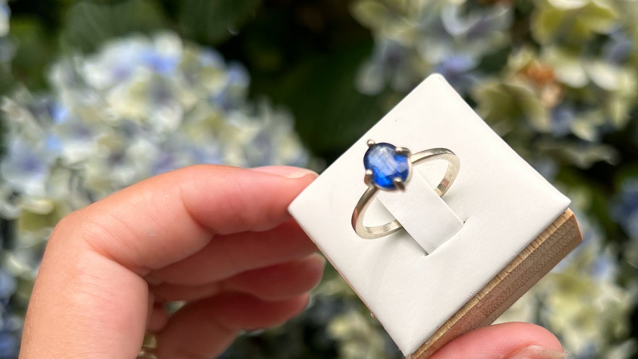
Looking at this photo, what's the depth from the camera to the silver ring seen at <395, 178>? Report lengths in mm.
about 214 mm
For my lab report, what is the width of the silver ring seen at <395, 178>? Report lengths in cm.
about 2.2 cm
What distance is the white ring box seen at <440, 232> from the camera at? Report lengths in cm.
about 21.9 cm
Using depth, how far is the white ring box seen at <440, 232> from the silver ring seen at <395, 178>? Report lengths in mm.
about 14 mm
